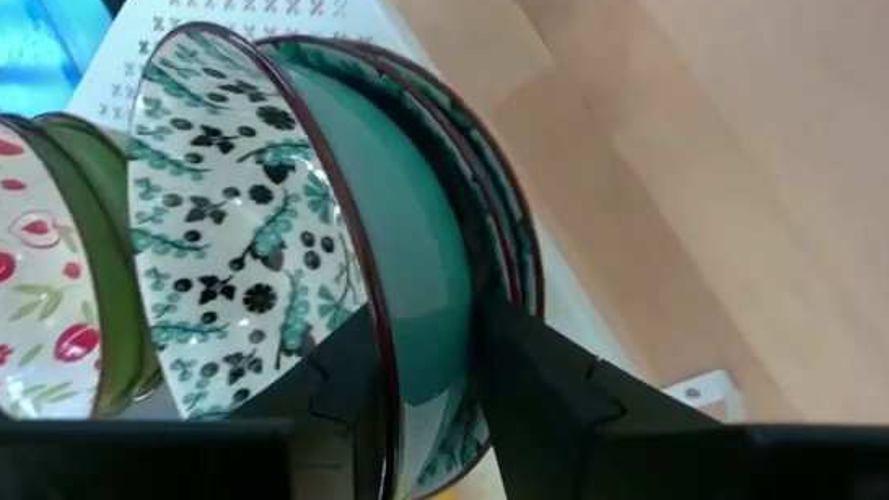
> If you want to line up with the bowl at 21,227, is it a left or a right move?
left
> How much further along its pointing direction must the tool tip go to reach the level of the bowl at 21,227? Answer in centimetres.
approximately 9.2 cm
